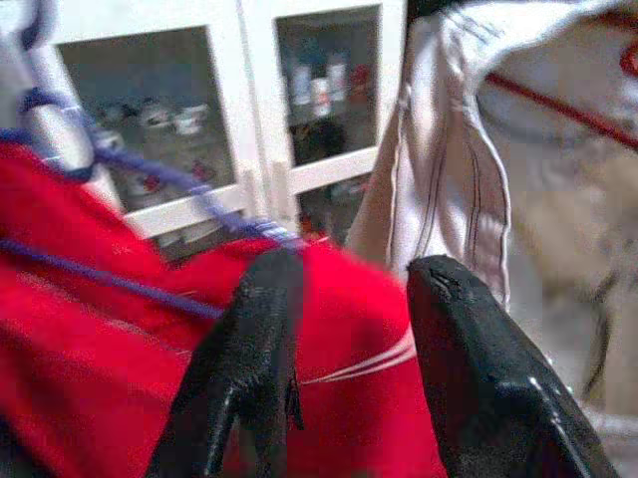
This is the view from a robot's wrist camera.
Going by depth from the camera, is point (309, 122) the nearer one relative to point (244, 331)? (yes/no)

no

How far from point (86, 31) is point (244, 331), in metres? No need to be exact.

0.69 metres

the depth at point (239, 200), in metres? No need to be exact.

0.86 metres

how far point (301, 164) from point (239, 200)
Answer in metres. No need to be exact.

0.18 metres

